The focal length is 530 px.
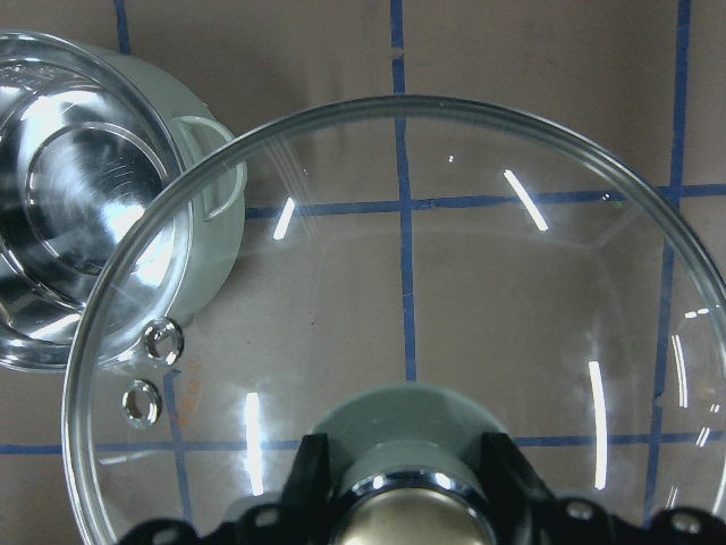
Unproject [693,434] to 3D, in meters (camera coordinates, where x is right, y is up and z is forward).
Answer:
(0.303, -0.149, 0.485)

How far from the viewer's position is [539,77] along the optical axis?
0.450 m

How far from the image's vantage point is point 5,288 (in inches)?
17.54

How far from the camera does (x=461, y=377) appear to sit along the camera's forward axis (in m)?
0.509

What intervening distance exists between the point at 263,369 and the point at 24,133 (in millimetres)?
289

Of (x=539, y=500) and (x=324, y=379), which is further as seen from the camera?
(x=324, y=379)

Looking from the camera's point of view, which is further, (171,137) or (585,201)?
(585,201)

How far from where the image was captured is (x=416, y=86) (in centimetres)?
45.8

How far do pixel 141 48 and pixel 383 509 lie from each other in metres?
0.475

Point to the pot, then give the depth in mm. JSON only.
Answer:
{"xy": [68, 227], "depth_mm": 467}

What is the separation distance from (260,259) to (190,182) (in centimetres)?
31.4

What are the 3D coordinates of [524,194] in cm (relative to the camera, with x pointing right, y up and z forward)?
(13.8, 6.8, 45.9)

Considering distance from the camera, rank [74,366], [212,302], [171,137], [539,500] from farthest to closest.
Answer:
[212,302]
[171,137]
[74,366]
[539,500]

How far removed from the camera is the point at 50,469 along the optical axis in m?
0.563

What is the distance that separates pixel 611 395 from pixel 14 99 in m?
0.579

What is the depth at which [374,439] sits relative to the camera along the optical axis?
142 mm

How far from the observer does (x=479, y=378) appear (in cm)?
50.8

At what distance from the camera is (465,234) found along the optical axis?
478mm
